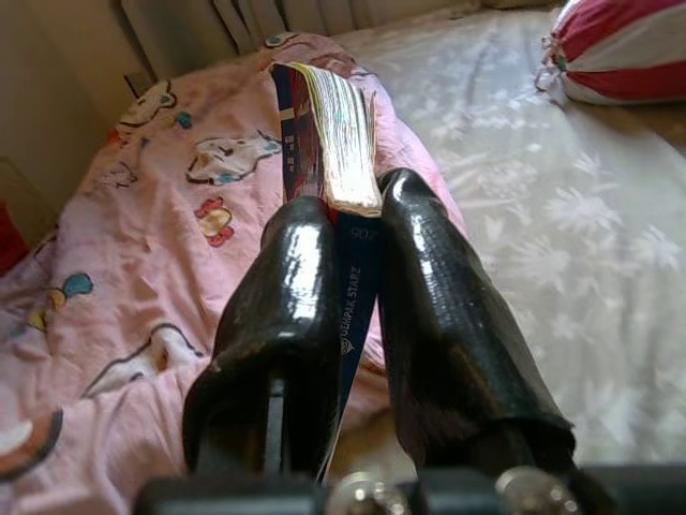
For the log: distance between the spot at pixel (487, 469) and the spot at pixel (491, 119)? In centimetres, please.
About 78.5 cm, straight-line.
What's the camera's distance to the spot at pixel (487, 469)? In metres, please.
0.066 m.
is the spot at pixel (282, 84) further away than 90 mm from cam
yes
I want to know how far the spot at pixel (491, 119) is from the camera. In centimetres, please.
I'd say 76.0 cm.
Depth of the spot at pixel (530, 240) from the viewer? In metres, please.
The camera is 0.545 m from the spot at pixel (530, 240).
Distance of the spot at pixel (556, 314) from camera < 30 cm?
no
